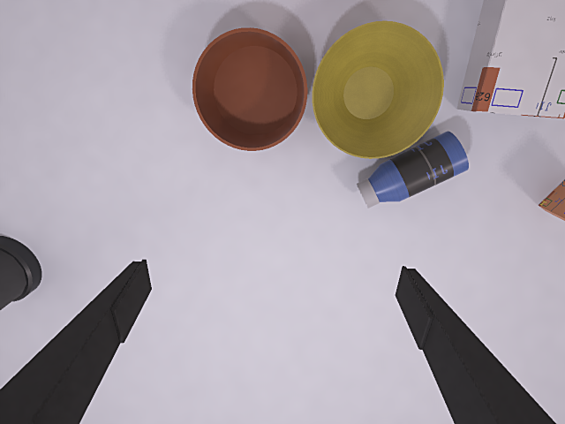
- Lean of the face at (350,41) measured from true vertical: 38 deg
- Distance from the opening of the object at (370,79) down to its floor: 4 centimeters
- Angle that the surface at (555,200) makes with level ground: 90 deg
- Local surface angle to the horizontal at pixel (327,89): 51 deg
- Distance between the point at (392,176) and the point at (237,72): 19 centimeters
